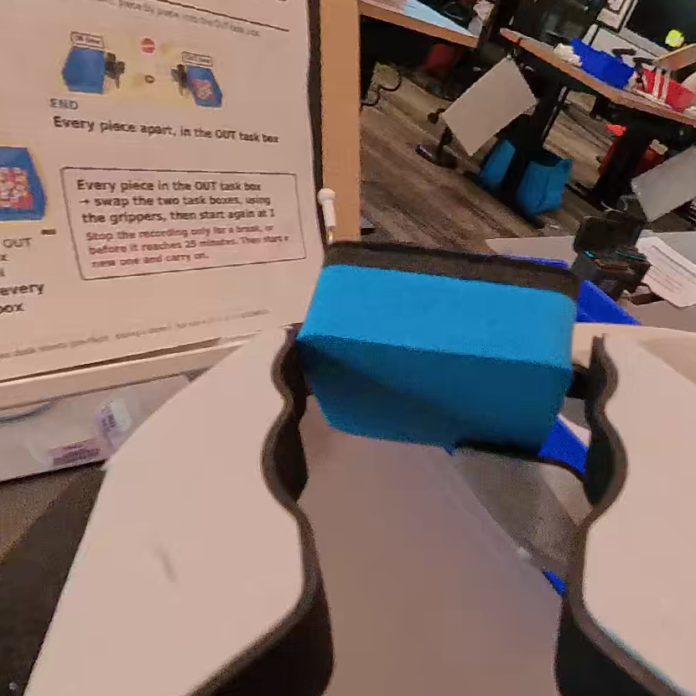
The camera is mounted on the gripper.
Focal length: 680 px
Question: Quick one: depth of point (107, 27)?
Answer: 311mm

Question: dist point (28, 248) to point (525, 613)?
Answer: 329mm

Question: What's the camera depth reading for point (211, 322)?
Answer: 351mm

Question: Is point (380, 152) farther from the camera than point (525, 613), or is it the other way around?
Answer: point (380, 152)

